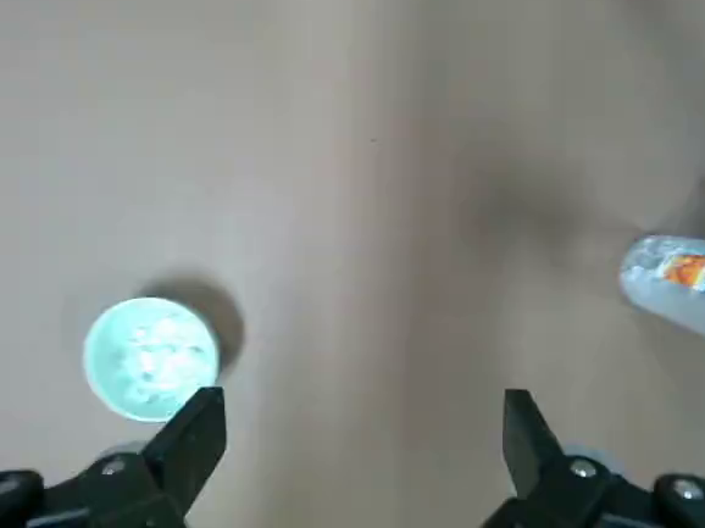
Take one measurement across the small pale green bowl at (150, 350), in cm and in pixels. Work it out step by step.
Actual size ≈ 13.1 cm
Edges: (97, 395), (199, 317)
Size in pixels = √((199 − 97)² + (395 − 317)²) = 128 px
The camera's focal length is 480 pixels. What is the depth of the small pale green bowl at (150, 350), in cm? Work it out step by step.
Depth = focal length × actual size ÷ size in pixels = 480 × 13.1 ÷ 128 = 49.1 cm
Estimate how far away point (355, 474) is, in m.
0.565
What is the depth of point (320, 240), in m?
0.540
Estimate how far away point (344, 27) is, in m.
0.519
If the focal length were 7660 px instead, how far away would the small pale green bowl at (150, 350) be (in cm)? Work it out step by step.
Depth = focal length × actual size ÷ size in pixels = 7660 × 13.1 ÷ 128 = 784.0 cm
